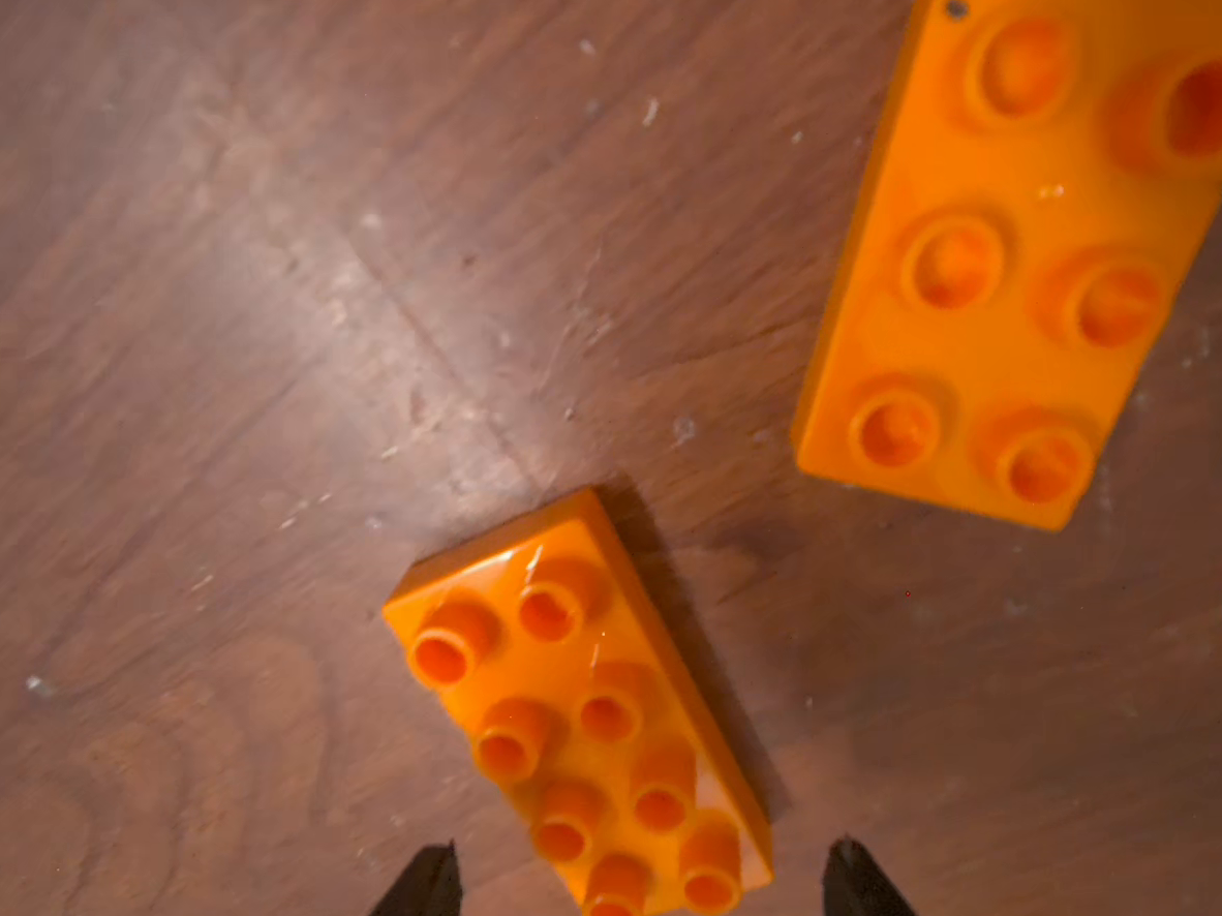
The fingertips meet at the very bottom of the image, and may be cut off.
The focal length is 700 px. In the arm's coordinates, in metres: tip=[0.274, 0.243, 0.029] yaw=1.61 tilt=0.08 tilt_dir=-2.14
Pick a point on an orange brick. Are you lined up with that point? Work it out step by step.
Orange brick: at (576, 710)
Going straight down, the gripper lands at: (655, 841)
Error right in the image ≈ -0.010 m
Error up in the image ≈ 0.023 m
Image right, in the arm's axes = (cos(yaw), sin(yaw)) = (cos(1.61), sin(1.61)) = (-0.039, 0.999)
Image up, in the arm's axes = (-sin(yaw), cos(yaw)) = (-0.999, -0.039)
Move = error right × image right + error up × image up = -0.010 × (-0.039, 0.999) + 0.023 × (-0.999, -0.039) = (-0.023, -0.011) m
New position = tip + move = (0.274, 0.243) + (-0.023, -0.011) = (0.251, 0.232) m
Length of the move = √((-0.023)² + (-0.011)²) = 0.025 m
Lined up (within 0.02 m)? 0.025 ≥ 0.02, so no
